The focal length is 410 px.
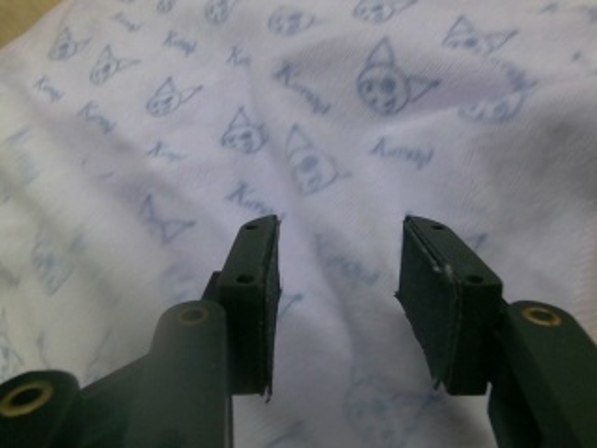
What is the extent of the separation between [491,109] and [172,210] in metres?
0.136

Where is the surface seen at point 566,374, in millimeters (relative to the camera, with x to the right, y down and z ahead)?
(37, 21, 55)

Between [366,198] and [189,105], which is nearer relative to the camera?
[366,198]

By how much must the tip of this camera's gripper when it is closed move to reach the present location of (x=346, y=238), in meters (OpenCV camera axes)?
(0.007, -0.001, 0.035)

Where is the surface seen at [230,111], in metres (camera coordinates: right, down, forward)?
(-0.032, -0.054, 0.194)

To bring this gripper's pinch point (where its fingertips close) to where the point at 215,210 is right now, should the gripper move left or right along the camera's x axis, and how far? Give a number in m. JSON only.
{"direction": "left", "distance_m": 0.045}

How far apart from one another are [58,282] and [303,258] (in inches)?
3.87

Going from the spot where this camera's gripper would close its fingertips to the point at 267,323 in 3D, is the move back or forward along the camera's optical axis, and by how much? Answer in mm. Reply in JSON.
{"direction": "back", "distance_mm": 34}

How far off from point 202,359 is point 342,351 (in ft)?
0.249

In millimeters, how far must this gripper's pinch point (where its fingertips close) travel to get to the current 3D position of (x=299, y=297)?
35

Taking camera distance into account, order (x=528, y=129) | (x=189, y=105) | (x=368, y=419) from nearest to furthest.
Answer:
(x=368, y=419), (x=528, y=129), (x=189, y=105)

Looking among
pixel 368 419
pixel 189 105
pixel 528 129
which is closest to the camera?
pixel 368 419

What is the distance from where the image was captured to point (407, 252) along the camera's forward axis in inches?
3.87

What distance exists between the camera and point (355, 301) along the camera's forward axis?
0.135 meters

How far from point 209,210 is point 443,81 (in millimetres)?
112

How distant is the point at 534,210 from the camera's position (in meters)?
0.137

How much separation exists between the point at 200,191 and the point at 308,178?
0.047 meters

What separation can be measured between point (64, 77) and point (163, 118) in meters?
0.087

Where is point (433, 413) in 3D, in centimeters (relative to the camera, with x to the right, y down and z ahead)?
(3.2, 4.5, 9.4)

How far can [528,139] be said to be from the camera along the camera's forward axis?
15.1cm

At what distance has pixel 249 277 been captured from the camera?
79 millimetres

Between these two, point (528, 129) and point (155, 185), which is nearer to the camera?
point (528, 129)

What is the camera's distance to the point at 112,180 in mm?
186

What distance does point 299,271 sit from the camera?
0.145m

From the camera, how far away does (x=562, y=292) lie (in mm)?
122

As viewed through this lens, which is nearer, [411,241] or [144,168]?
[411,241]

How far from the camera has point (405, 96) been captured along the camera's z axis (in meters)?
0.172
